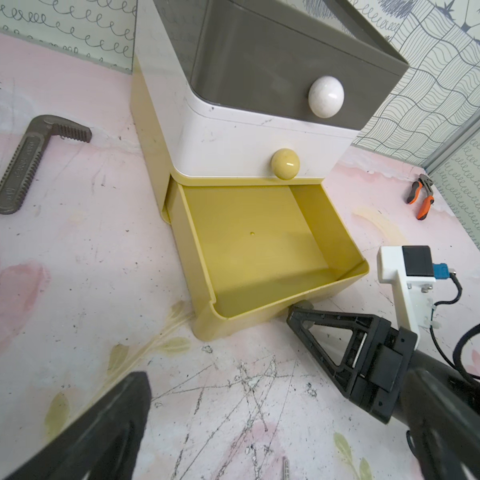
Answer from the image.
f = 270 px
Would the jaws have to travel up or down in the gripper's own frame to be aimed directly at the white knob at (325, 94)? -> In the gripper frame, the vertical direction toward the white knob at (325, 94) is up.
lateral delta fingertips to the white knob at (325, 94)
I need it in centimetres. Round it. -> Roughly 4 cm right for the white knob at (325, 94).
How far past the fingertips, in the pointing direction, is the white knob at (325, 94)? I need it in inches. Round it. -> 7 in from the fingertips.
